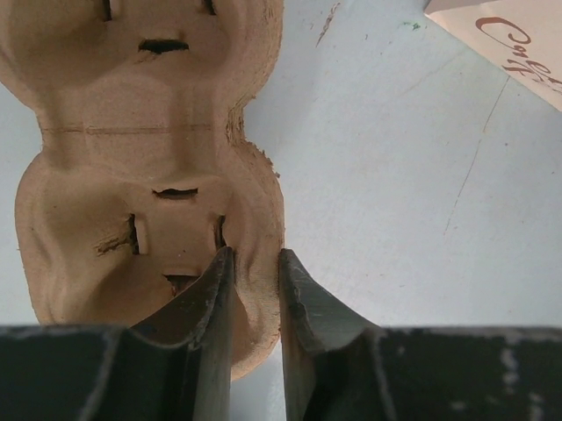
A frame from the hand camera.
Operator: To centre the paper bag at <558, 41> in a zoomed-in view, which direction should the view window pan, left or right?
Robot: right
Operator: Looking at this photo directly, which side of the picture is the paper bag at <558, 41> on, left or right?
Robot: right
